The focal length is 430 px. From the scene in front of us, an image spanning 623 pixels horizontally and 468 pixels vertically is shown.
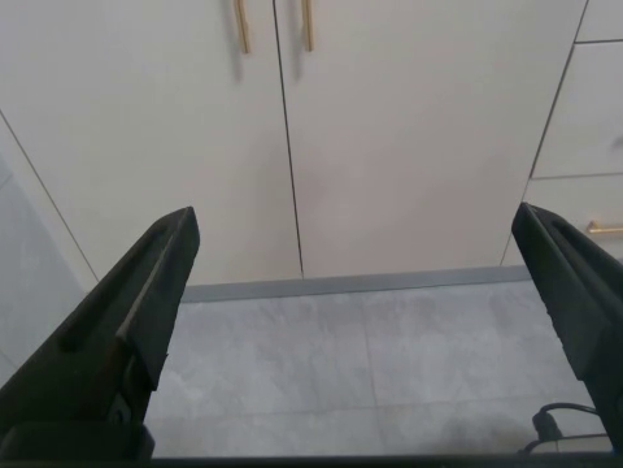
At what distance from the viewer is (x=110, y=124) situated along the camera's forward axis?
630mm

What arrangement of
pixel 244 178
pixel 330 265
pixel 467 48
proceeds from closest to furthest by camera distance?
1. pixel 467 48
2. pixel 244 178
3. pixel 330 265

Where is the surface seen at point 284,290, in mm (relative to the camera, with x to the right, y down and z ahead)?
(-60, 131, 976)

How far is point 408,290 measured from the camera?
98.1cm

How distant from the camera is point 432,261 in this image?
2.854 ft

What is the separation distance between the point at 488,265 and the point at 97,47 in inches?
31.65

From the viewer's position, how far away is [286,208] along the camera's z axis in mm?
755

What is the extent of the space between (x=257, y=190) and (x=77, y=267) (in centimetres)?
39.1

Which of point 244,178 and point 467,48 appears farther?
point 244,178

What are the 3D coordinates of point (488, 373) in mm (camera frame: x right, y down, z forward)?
(356, 280, 817)

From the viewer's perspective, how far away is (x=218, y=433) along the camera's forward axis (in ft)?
2.492

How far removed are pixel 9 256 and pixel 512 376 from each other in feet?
2.993

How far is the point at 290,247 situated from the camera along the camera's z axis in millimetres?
823

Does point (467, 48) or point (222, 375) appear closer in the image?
point (467, 48)

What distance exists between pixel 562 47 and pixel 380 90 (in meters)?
0.266

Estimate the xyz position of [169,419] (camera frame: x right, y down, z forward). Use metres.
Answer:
(-0.265, 0.347, 0.785)

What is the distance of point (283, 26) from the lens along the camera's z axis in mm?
552

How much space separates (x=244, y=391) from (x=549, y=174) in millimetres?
701

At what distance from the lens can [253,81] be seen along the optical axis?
0.598 meters

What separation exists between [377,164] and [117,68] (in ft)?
1.341

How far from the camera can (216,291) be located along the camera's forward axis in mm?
968

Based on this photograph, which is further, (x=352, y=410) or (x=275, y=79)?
(x=352, y=410)

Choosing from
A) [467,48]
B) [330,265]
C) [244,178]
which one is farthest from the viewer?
[330,265]
